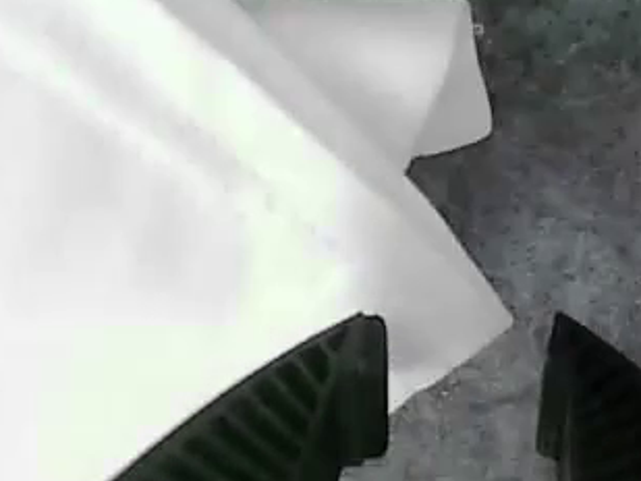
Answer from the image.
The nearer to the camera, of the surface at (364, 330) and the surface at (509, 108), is the surface at (364, 330).
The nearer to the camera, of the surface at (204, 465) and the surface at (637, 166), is the surface at (204, 465).
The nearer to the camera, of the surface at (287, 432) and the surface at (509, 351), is the surface at (287, 432).
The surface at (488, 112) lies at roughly 154 mm from the camera.
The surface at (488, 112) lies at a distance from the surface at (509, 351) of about 46 mm.
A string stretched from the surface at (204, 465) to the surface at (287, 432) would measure 10 mm.
